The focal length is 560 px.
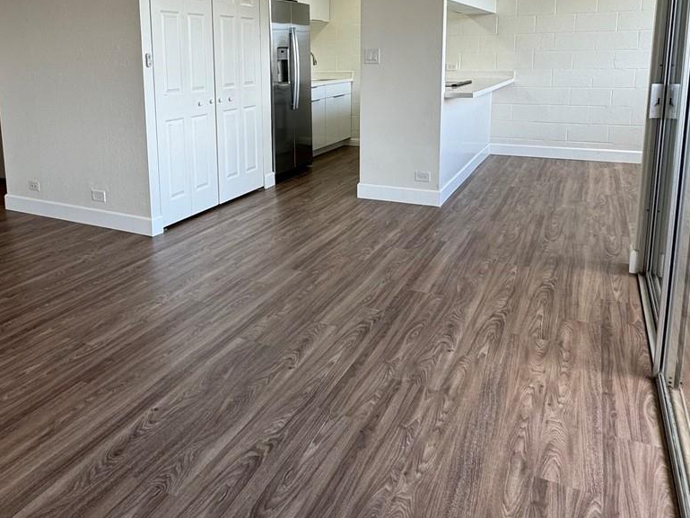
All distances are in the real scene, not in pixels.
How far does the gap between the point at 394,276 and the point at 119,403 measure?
5.85ft

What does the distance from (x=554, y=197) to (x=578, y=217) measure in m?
0.64

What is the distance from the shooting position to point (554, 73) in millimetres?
6657

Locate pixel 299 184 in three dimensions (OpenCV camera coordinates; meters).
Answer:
(-0.51, -0.81, 5.67)

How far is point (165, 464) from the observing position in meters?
1.98

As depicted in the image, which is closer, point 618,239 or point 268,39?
point 618,239

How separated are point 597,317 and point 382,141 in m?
2.42

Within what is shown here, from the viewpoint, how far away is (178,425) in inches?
85.2

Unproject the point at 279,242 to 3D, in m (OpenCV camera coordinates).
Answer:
(-0.50, -0.15, 4.02)

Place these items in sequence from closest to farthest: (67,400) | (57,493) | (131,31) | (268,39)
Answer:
(57,493), (67,400), (131,31), (268,39)

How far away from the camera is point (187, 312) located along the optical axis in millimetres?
2988

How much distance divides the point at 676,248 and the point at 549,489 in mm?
1000

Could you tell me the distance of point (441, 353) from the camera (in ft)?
8.91

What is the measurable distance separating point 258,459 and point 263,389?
0.39 metres

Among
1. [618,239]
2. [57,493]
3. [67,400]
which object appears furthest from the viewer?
[618,239]

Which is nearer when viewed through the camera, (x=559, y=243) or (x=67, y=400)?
(x=67, y=400)

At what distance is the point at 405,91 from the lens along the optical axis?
4.67 meters

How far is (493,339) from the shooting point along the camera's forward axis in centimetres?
285

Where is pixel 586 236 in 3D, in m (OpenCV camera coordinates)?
(1.66, -0.23, 4.30)

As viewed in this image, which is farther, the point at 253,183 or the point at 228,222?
the point at 253,183

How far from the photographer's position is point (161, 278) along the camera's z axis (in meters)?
3.39

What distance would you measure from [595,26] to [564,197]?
2.44 meters

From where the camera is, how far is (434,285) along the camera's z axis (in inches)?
134
